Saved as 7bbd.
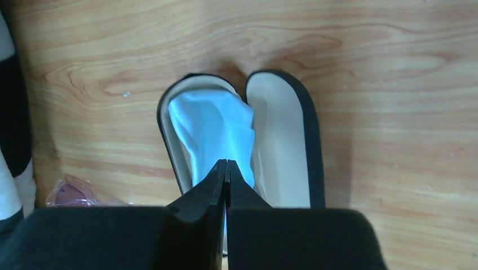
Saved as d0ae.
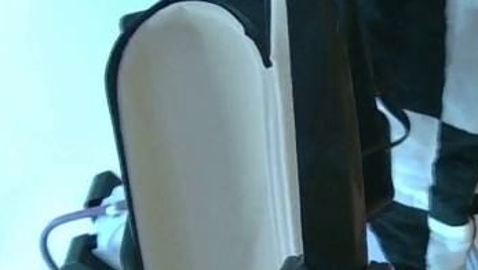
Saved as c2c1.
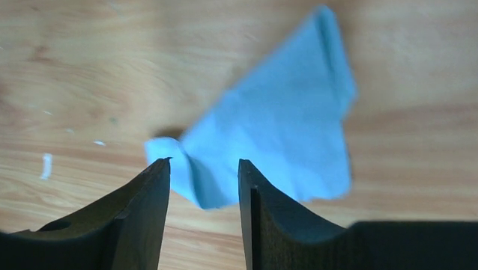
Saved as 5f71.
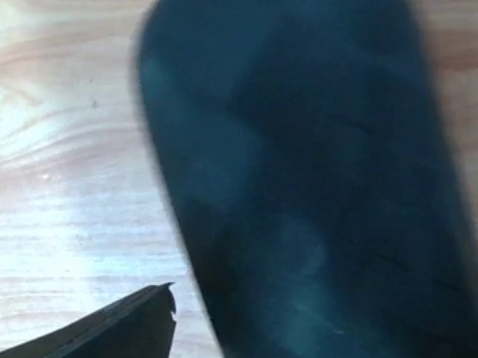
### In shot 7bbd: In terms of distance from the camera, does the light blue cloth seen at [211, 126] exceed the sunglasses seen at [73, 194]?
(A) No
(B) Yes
A

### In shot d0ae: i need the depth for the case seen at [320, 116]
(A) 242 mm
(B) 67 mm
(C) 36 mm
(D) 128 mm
D

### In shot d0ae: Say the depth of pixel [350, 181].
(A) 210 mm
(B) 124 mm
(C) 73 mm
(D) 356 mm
B

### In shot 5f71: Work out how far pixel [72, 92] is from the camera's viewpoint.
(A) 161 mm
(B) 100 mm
A

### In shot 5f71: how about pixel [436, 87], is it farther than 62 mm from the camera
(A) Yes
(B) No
A

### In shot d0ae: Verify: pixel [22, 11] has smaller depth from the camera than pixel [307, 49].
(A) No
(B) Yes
A

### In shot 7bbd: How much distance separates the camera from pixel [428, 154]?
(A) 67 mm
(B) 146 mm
B

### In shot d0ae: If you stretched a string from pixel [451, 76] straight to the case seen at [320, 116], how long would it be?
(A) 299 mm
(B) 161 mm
A

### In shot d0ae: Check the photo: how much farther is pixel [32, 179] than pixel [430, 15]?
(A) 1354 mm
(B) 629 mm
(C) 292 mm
B

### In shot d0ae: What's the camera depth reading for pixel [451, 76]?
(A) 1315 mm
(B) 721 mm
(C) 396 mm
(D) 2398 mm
C

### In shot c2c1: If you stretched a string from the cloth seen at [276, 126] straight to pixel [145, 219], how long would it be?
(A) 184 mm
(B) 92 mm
B

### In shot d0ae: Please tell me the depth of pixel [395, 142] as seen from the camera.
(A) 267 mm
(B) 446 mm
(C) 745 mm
B

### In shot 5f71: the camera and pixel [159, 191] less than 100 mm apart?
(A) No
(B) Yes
A

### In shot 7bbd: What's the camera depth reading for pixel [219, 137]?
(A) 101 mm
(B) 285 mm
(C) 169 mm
C

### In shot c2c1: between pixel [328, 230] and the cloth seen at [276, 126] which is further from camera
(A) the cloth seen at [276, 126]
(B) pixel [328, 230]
A

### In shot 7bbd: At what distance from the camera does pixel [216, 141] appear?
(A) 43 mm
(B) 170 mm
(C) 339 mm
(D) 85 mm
B

